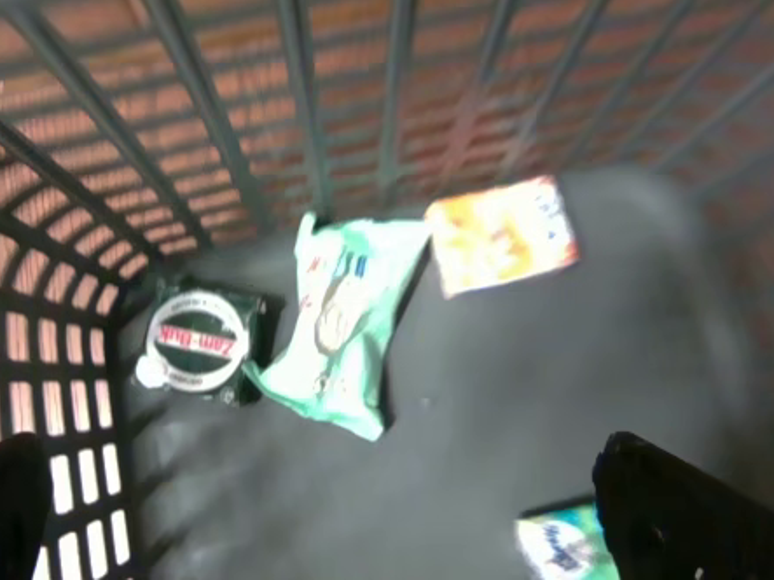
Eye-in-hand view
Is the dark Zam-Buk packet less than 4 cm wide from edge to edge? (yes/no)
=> no
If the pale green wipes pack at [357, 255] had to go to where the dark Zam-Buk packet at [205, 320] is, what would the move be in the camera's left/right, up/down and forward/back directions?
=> left 8.7 cm; down 3.7 cm; back 0.0 cm
